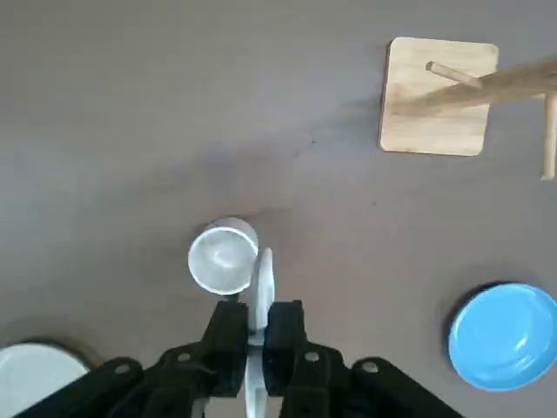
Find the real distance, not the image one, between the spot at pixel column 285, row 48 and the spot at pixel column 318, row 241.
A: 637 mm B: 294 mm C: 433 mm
B
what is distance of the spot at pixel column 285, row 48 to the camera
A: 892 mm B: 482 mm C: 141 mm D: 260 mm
B
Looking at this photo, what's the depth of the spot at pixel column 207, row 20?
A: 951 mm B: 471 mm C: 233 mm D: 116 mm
B
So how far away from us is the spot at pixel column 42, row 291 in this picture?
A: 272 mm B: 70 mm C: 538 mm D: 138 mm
C
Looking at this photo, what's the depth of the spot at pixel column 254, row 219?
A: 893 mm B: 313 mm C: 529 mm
C
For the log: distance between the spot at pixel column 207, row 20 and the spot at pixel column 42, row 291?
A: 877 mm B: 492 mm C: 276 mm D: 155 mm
B
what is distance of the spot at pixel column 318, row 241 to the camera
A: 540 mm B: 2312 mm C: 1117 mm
A
